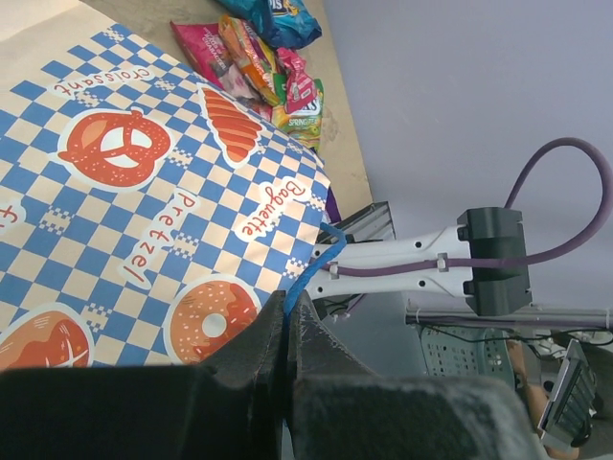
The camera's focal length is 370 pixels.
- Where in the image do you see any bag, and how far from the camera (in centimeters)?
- (269, 57), 53.3 centimetres
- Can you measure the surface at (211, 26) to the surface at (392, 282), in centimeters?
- around 42.4 centimetres
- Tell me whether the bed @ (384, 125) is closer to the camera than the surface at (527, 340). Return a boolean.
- not found
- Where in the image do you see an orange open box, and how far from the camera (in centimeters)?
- orange open box not found
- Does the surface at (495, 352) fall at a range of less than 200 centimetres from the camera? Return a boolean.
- true
